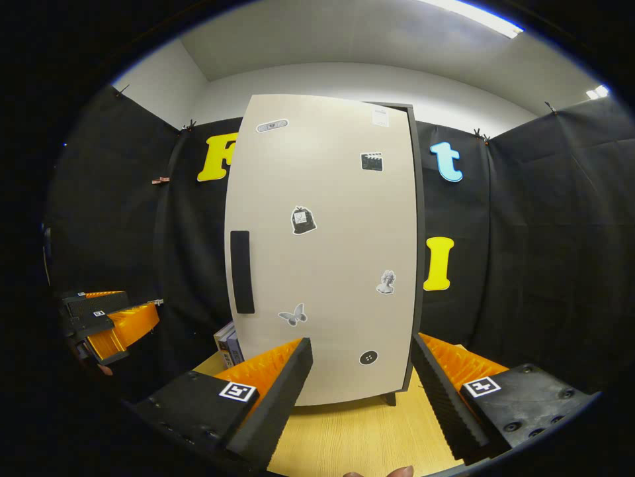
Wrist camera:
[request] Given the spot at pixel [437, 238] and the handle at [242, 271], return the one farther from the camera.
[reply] Farther: the spot at pixel [437, 238]
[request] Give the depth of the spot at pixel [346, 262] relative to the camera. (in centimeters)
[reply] Roughly 31.9 cm.
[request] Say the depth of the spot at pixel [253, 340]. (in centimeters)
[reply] The spot at pixel [253, 340] sits about 28.4 cm away.
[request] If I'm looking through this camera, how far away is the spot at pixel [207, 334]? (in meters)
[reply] It's about 0.810 m away.
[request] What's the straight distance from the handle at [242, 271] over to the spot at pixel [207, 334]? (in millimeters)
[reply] About 809 mm, straight-line.
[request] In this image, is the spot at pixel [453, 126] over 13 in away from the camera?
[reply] Yes
